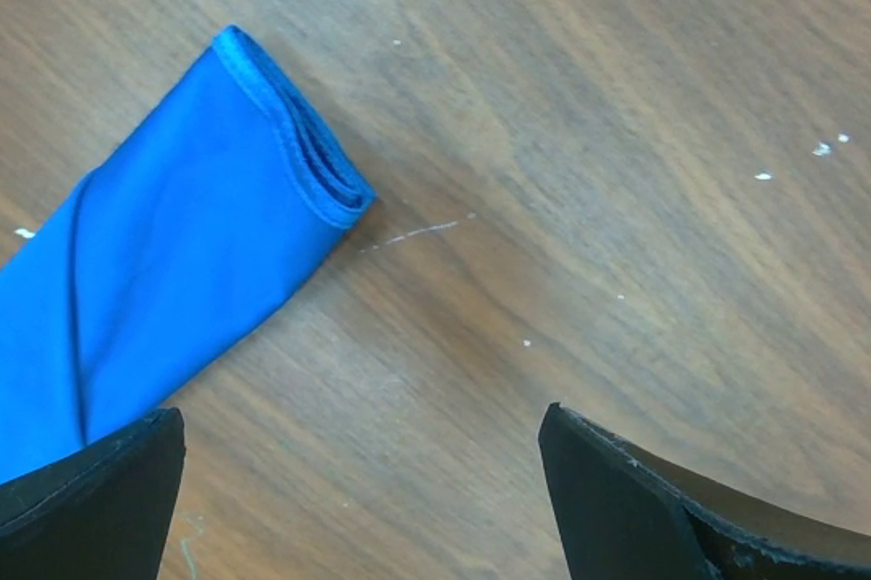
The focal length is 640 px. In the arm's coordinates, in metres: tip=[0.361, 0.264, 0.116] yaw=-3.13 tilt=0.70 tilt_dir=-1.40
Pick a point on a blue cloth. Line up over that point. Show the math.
Blue cloth: at (183, 241)
Going straight down, the gripper lands at: (397, 342)
Error right in the image ~ -0.077 m
Error up in the image ~ 0.039 m
Image right, in the arm's axes = (cos(yaw), sin(yaw)) = (cos(-3.13), sin(-3.13)) = (-1.000, -0.012)
Image up, in the arm's axes = (-sin(yaw), cos(yaw)) = (0.012, -1.000)
Move = error right * image right + error up * image up = -0.077 * (-1.000, -0.012) + 0.039 * (0.012, -1.000) = (0.077, -0.038) m
New position = tip + move = (0.361, 0.264) + (0.077, -0.038) = (0.438, 0.226) m
Length of the move = sqrt(0.077**2 + (-0.038)**2) = 0.086 m
Already lined up (within 0.02 m)? 0.086 >= 0.02, so no
